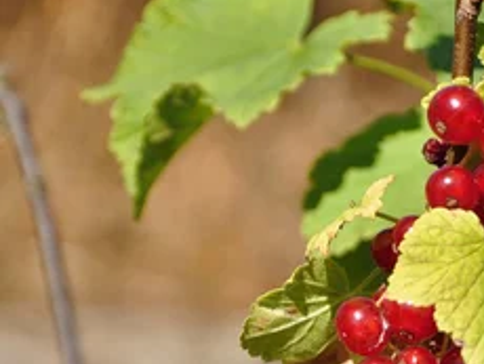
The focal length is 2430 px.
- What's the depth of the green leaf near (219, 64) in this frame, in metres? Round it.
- 0.46 m
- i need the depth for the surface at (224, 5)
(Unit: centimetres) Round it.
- 48 cm
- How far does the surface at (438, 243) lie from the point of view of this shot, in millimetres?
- 303 mm
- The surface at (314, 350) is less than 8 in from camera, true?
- no
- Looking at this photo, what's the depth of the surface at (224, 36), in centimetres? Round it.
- 47 cm
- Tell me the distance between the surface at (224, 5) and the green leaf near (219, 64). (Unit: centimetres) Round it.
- 3 cm
